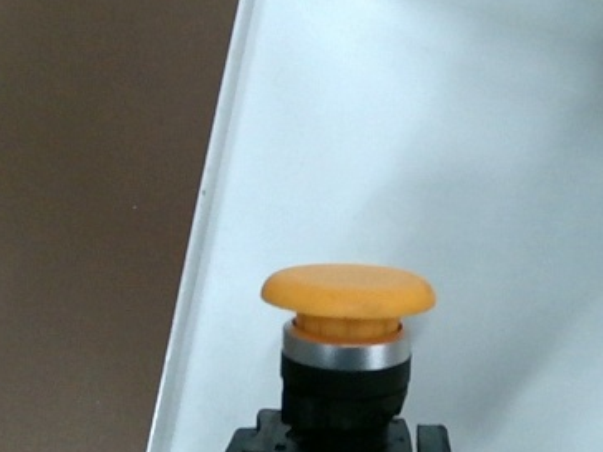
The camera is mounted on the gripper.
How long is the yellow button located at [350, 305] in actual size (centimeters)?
4
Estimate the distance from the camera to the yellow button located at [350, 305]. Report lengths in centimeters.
14
